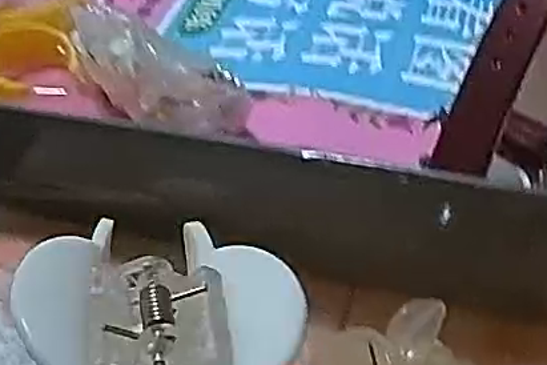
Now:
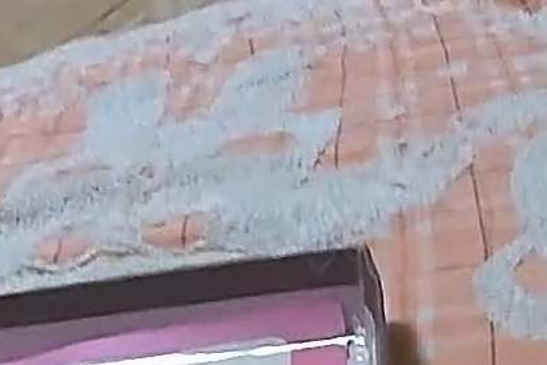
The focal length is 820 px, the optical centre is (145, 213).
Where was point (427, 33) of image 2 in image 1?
out of view
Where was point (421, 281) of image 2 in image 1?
out of view
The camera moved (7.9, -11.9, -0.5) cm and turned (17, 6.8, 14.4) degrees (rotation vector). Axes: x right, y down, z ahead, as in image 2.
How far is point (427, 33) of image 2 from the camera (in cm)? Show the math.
Match in image 1: out of view, so can't triangulate
Depth by eye: about 58.1 cm
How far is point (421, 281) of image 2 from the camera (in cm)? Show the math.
Match in image 1: out of view, so can't triangulate
Depth by eye: about 34.7 cm
